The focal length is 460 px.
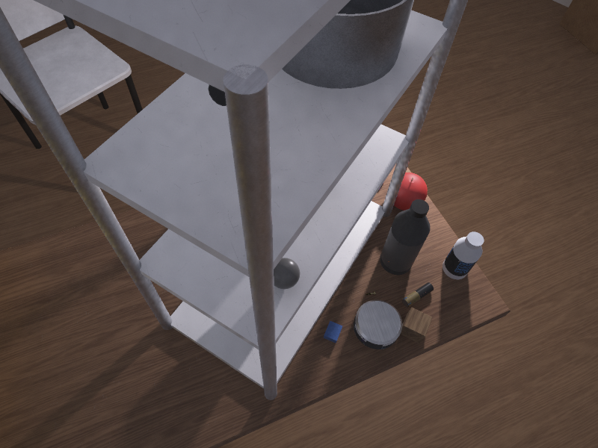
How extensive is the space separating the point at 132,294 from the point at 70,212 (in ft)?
4.407

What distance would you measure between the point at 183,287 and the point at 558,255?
6.095ft

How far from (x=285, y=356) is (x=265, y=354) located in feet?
0.844

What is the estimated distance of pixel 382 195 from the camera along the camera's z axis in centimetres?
102.4

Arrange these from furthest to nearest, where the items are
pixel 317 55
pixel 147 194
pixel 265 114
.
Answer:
1. pixel 317 55
2. pixel 147 194
3. pixel 265 114

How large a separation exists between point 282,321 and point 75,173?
12.24 inches

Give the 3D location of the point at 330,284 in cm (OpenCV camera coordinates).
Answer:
(6.0, 11.7, 88.5)

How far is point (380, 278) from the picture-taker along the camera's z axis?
912 mm

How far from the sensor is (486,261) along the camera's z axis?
76.95 inches

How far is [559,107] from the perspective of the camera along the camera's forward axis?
2.480 metres

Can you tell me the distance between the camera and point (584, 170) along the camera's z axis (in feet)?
7.372

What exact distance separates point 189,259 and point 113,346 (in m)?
0.293

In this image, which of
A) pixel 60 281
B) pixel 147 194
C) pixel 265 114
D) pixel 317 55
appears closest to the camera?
pixel 265 114

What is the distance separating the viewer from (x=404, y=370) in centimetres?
169.6

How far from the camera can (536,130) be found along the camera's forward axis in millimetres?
2384

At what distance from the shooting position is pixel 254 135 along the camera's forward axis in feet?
0.789

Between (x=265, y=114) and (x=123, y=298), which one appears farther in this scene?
(x=123, y=298)

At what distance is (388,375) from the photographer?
5.523 ft

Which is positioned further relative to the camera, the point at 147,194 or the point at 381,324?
the point at 381,324

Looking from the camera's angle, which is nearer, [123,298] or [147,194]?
[147,194]

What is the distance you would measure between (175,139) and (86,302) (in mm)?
519

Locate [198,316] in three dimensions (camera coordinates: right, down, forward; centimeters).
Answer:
(-18.4, 17.0, 84.2)

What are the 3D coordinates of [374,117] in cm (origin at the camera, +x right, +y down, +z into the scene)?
(8.5, -12.0, 51.8)
